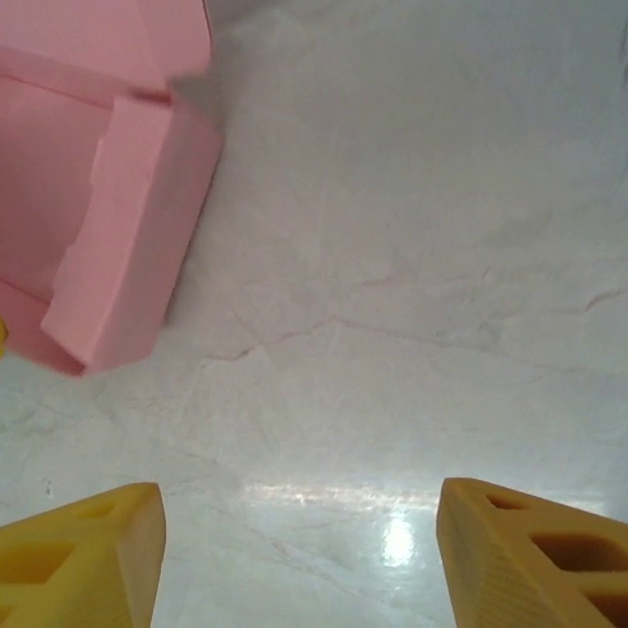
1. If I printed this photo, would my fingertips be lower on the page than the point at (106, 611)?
no
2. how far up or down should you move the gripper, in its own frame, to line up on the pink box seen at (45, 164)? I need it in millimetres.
27mm up
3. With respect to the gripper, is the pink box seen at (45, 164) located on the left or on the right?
left
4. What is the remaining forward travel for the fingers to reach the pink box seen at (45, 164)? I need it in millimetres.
199mm
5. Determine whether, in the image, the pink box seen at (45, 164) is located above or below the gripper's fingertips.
above
